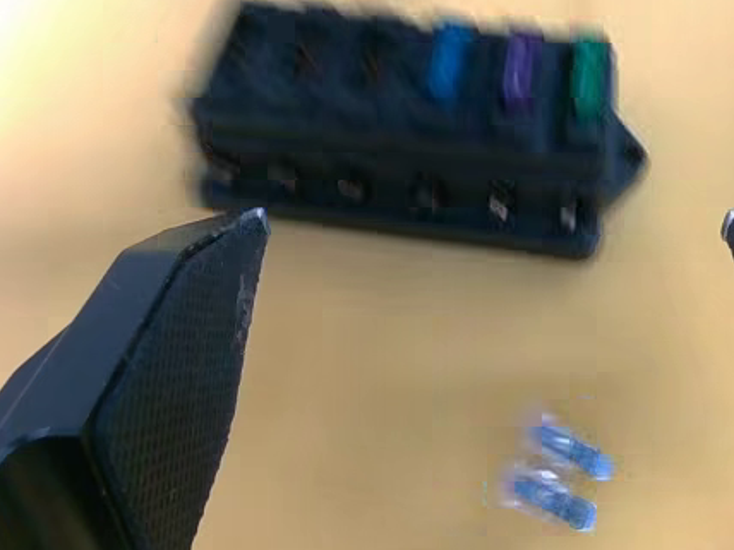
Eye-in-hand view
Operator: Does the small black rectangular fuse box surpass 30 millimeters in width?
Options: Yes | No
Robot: Yes
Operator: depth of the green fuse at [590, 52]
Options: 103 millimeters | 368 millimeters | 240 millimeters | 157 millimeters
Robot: 157 millimeters
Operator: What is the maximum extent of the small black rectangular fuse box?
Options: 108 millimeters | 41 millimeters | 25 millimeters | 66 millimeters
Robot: 108 millimeters
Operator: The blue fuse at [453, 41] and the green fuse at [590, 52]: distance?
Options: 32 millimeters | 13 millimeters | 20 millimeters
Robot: 32 millimeters
